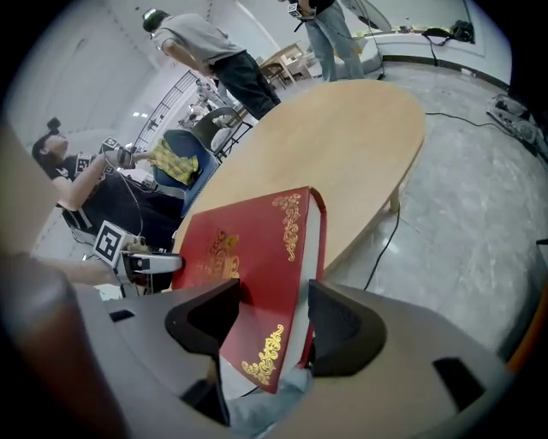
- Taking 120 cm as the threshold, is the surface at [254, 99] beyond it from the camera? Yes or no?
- no
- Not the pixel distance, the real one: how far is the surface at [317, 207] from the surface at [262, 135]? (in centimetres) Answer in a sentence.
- The distance from the surface at [317, 207] to the surface at [262, 135] is 34.0 cm.
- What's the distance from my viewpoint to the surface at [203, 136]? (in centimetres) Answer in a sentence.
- From where the picture was taken, the surface at [203, 136] is about 105.9 cm away.
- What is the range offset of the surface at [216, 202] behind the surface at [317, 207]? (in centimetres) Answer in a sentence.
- The range offset of the surface at [216, 202] beyond the surface at [317, 207] is 23.7 cm.
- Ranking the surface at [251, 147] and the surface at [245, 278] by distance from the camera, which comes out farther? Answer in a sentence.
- Seen from the camera, of the surface at [251, 147] and the surface at [245, 278] the further one is the surface at [251, 147].
